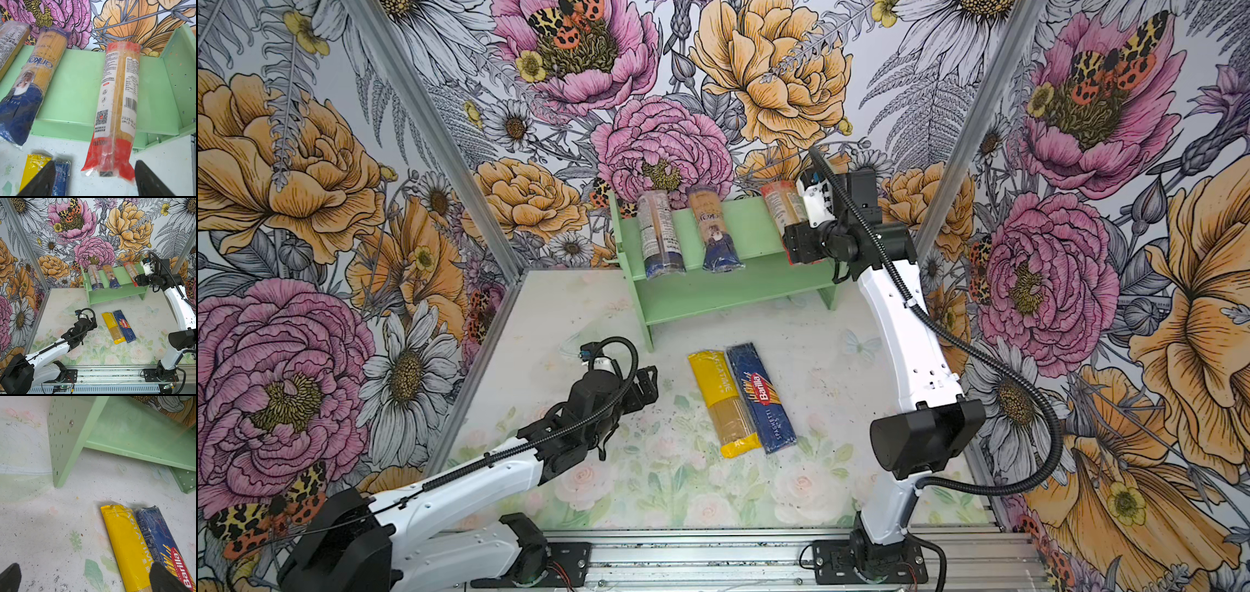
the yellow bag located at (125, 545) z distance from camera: 9.9 in.
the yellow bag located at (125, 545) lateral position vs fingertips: 3.0 in right.
